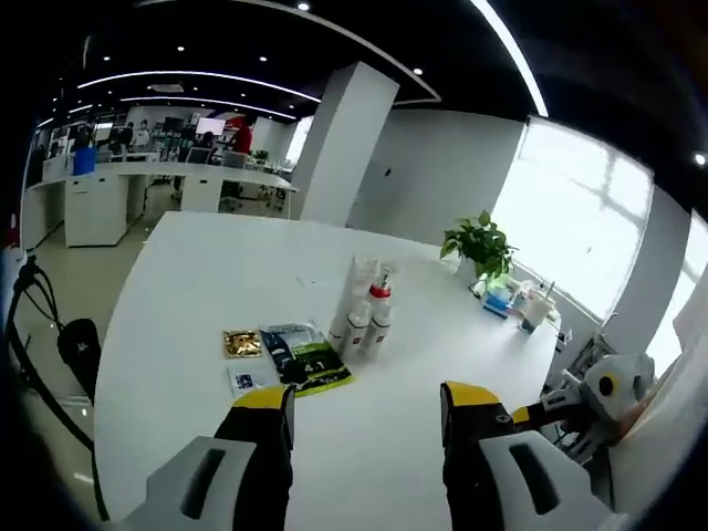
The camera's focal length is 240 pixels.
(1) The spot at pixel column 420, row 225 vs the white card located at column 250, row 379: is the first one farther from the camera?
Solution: yes
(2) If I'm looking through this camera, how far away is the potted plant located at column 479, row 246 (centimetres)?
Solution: 101.4 centimetres
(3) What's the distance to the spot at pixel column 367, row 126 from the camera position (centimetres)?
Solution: 240.5 centimetres
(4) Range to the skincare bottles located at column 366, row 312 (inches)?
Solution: 14.4 inches
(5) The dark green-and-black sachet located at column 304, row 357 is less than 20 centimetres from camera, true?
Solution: no
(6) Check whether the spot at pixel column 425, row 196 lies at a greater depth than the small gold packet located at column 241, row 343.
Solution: yes
